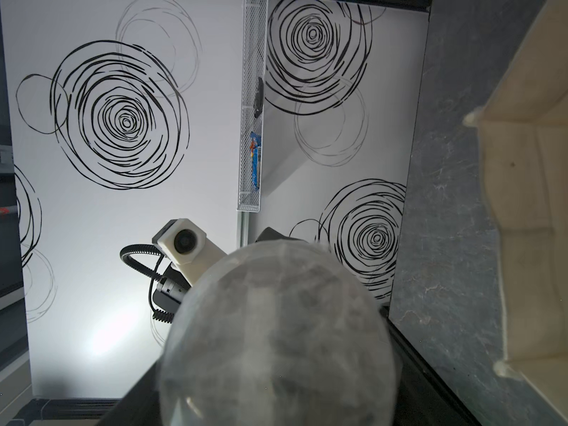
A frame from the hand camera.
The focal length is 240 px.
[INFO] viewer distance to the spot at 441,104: 18.6 inches.
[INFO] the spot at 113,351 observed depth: 24.7 inches.
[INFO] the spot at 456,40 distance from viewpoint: 17.4 inches.
